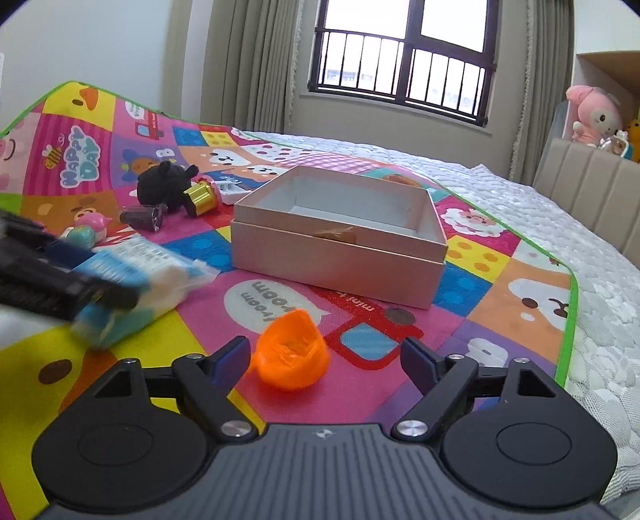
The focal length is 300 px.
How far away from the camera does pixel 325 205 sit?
0.43 metres

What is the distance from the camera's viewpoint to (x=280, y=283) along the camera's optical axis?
27.6 cm

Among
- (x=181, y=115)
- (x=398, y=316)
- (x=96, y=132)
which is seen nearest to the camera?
(x=398, y=316)

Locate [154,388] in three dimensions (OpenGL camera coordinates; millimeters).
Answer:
(-56, -39, -80)

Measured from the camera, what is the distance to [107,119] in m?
0.50

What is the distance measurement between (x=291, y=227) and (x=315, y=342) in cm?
12.4

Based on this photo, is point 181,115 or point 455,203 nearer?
point 455,203

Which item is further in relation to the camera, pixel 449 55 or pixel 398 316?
pixel 449 55

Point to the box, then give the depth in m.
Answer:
(340, 256), 0.257 m

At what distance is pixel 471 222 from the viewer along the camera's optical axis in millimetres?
480

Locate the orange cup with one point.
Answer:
(291, 356)

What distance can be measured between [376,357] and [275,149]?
0.79 m

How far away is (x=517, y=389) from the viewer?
6.6 cm

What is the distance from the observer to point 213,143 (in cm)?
77.6

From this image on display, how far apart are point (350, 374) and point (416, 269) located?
0.358 feet

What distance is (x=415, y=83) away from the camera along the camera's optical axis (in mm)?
1863

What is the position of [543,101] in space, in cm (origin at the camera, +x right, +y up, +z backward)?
(162.8, 124.6, -150.0)

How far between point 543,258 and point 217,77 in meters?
2.31

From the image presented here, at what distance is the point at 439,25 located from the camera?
1.59 metres
